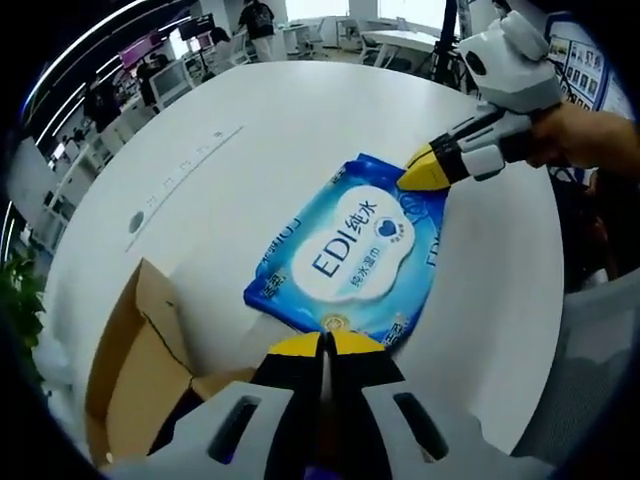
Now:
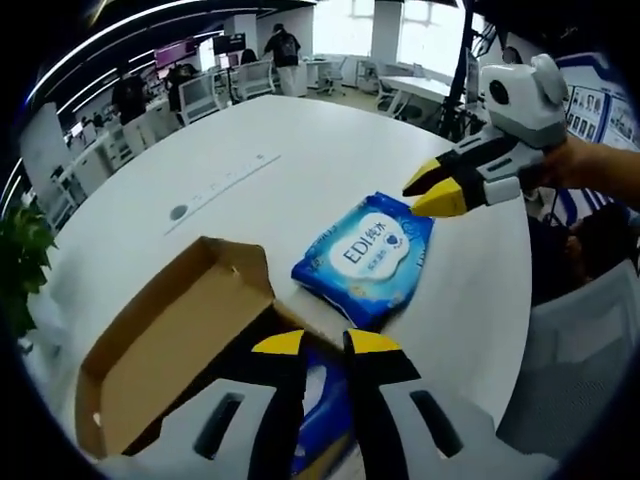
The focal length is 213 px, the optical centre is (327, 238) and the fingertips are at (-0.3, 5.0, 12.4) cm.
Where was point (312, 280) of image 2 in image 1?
[271, 310]
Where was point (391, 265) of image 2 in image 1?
[388, 272]
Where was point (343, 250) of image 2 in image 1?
[312, 257]
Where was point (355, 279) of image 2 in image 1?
[332, 304]
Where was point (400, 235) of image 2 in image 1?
[399, 218]
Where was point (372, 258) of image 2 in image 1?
[357, 265]
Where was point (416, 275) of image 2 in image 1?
[427, 282]
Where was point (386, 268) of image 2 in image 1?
[380, 278]
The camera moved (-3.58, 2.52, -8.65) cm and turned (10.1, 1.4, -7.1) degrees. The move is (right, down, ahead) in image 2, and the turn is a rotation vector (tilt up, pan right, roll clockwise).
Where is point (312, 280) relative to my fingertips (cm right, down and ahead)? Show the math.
Match in image 1: (271, 310)
Lens distortion: small
Without the rotation = (271, 310) rotated by (-10.1, -1.4, 7.1) degrees = (249, 347)
Parallax in y = 347 - 280 = 67 px
Pixels from centre = 347 - 238 = 109 px
Depth = (focal length * move down - pixels from centre * move ahead) / parallax = (213 * 2.52 - 109 * (-8.65)) / 67 = (536.76 - (-942.85)) / 67 = 1479.61 / 67 = 22.1 cm
Right of the camera = (x - centre x) * depth / focal length = (312 - 327) * 22.1 / 213 = -1.6 cm
Down from the camera = (y - centre y) * depth / focal length = (280 - 238) * 22.1 / 213 = 4.4 cm
From the fingertips = (right, down, depth) - fingertips = (-1.6, 4.4, 22.1) - (-0.3, 5.0, 12.4) = (-1.3, -0.6, 9.7) cm
Between the fingers? no
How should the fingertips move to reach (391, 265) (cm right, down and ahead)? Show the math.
Match in image 1: (388, 272)
Lens distortion: small
Without the rotation = (388, 272) rotated by (-10.1, -1.4, 7.1) degrees = (378, 319)
Parallax in y = 319 - 265 = 54 px
Pixels from centre = 319 - 238 = 81 px
Depth = (focal length * move down - pixels from centre * move ahead) / parallax = (213 * 2.52 - 81 * (-8.65)) / 54 = (536.76 - (-700.65)) / 54 = 1237.41 / 54 = 22.9 cm
Right of the camera: about 7.1 cm
Down from the camera: about 3.0 cm
From the fingertips = (right, down, depth) - fingertips = (7.1, 3.0, 22.9) - (-0.3, 5.0, 12.4) = (7.4, -2.0, 10.5) cm
Between the fingers? no
